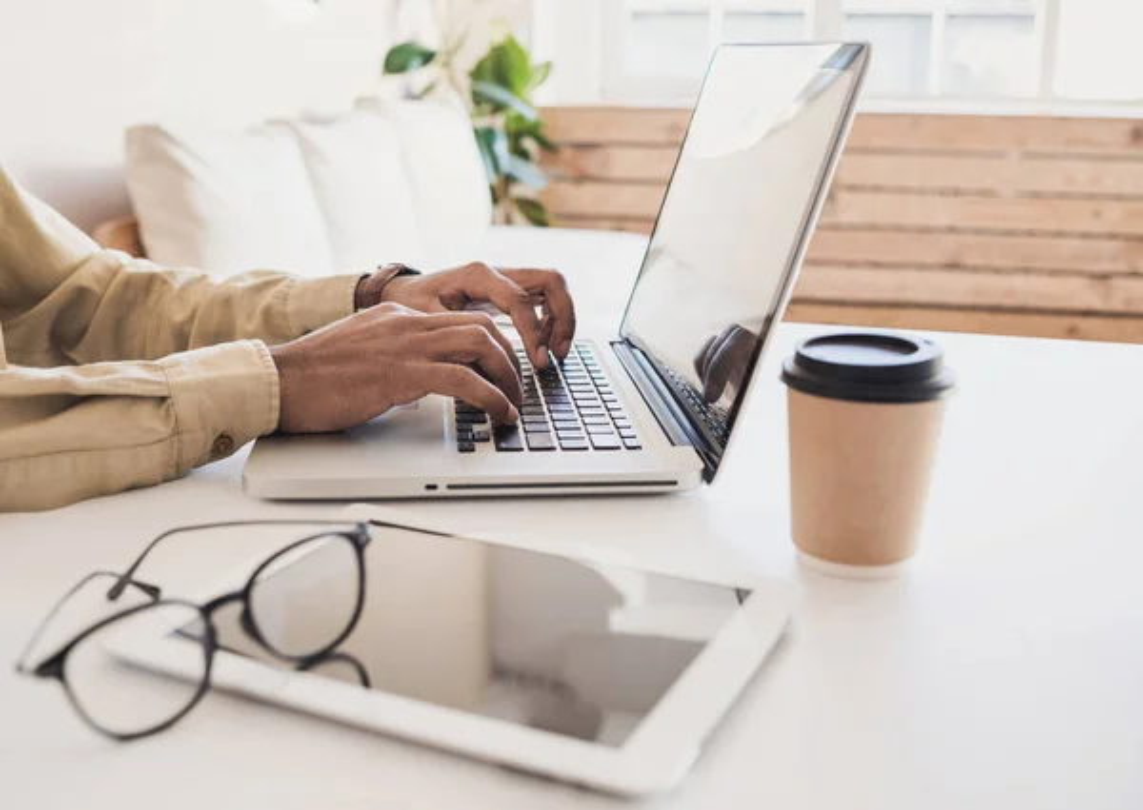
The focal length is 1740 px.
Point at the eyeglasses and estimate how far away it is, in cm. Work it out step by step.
Pixel: (195, 624)
Endpoints: (23, 673), (435, 532)
Span in the image = √((435 − 23)² + (673 − 532)²) = 435 px
True span ≈ 14.7 cm
Distance = focal length × true span ÷ span in the image = 1740 × 14.7 ÷ 435 = 58.8 cm
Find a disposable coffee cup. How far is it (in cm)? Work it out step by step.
Pixel: (862, 446)
Endpoints: (850, 574), (873, 332)
Span in the image = √((873 − 850)² + (574 − 332)²) = 243 px
True span ≈ 9.1 cm
Distance = focal length × true span ÷ span in the image = 1740 × 9.1 ÷ 243 = 65.2 cm
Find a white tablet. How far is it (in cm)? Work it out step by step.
Pixel: (498, 652)
Endpoints: (132, 624), (755, 669)
Span in the image = √((755 − 132)² + (669 − 624)²) = 625 px
True span ≈ 20.8 cm
Distance = focal length × true span ÷ span in the image = 1740 × 20.8 ÷ 625 = 57.9 cm
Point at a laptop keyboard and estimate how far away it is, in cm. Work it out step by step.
Pixel: (555, 412)
Endpoints: (458, 427), (618, 403)
Span in the image = √((618 − 458)² + (427 − 403)²) = 162 px
True span ≈ 7.7 cm
Distance = focal length × true span ÷ span in the image = 1740 × 7.7 ÷ 162 = 82.7 cm
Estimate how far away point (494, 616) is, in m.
0.601
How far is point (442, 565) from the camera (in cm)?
63.9
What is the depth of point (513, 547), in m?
0.653
